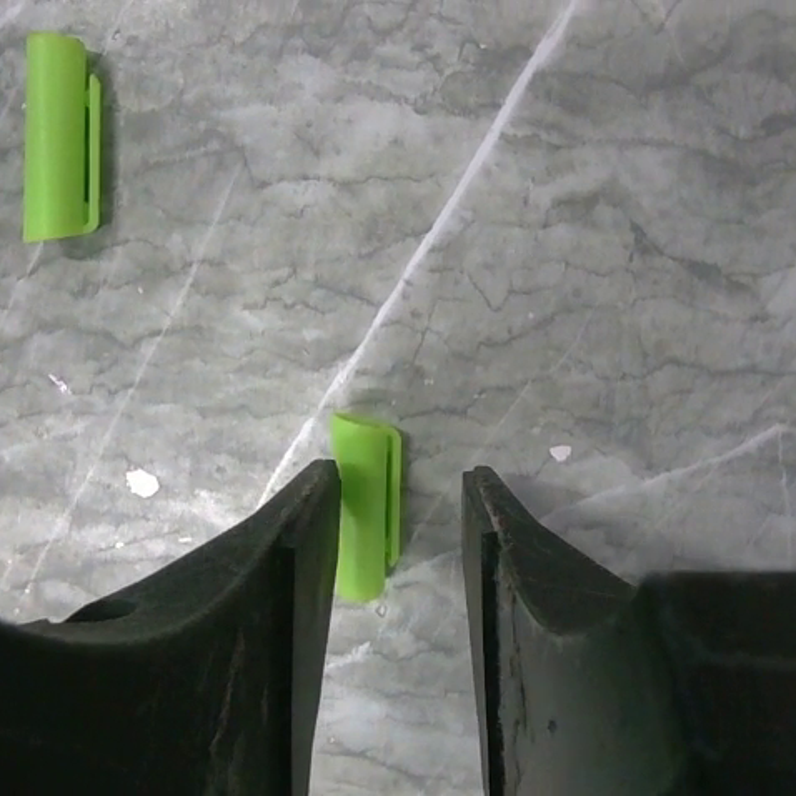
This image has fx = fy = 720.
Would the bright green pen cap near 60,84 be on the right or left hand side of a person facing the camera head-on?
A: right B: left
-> A
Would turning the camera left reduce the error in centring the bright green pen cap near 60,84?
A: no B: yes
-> B
